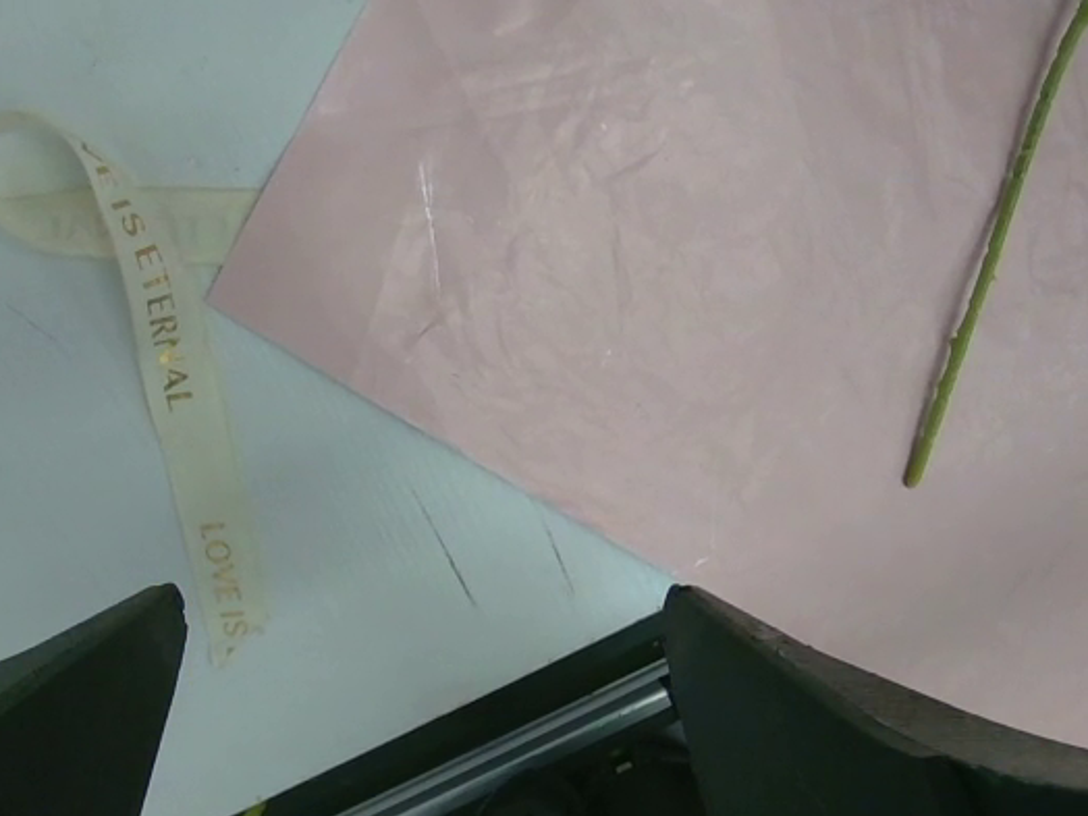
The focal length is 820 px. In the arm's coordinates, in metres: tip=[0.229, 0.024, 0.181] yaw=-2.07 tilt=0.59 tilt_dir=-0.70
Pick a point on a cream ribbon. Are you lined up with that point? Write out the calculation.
Cream ribbon: at (119, 219)
Where the gripper would land: (371, 421)
Offset right in the image ~ -0.078 m
Offset up in the image ~ 0.072 m
Image right, in the arm's axes = (cos(yaw), sin(yaw)) = (cos(-2.07), sin(-2.07)) = (-0.479, -0.878)
Image up, in the arm's axes = (-sin(yaw), cos(yaw)) = (0.878, -0.479)
Move = offset right * image right + offset up * image up = -0.078 * (-0.479, -0.878) + 0.072 * (0.878, -0.479) = (0.101, 0.034) m
New position = tip + move = (0.229, 0.024) + (0.101, 0.034) = (0.330, 0.058) m
Distance to move = sqrt(0.101**2 + 0.034**2) = 0.107 m
Lined up (within 0.02 m)? 0.107 >= 0.02, so no
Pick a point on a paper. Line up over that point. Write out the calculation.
Paper: at (648, 250)
Where the gripper would land: (371, 421)
Offset right in the image ~ 0.103 m
Offset up in the image ~ 0.061 m
Image right, in the arm's axes = (cos(yaw), sin(yaw)) = (cos(-2.07), sin(-2.07)) = (-0.479, -0.878)
Image up, in the arm's axes = (-sin(yaw), cos(yaw)) = (0.878, -0.479)
Move = offset right * image right + offset up * image up = 0.103 * (-0.479, -0.878) + 0.061 * (0.878, -0.479) = (0.004, -0.120) m
New position = tip + move = (0.229, 0.024) + (0.004, -0.120) = (0.233, -0.096) m
Distance to move = sqrt(0.004**2 + (-0.120)**2) = 0.120 m
Lined up before moving (within 0.02 m)? 0.120 >= 0.02, so no
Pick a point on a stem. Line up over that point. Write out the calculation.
Stem: at (958, 347)
Where the gripper would land: (371, 421)
Offset right in the image ~ 0.239 m
Offset up in the image ~ 0.023 m
Image right, in the arm's axes = (cos(yaw), sin(yaw)) = (cos(-2.07), sin(-2.07)) = (-0.479, -0.878)
Image up, in the arm's axes = (-sin(yaw), cos(yaw)) = (0.878, -0.479)
Move = offset right * image right + offset up * image up = 0.239 * (-0.479, -0.878) + 0.023 * (0.878, -0.479) = (-0.094, -0.221) m
New position = tip + move = (0.229, 0.024) + (-0.094, -0.221) = (0.135, -0.197) m
Distance to move = sqrt((-0.094)**2 + (-0.221)**2) = 0.240 m
Lined up before moving (within 0.02 m)? 0.240 >= 0.02, so no
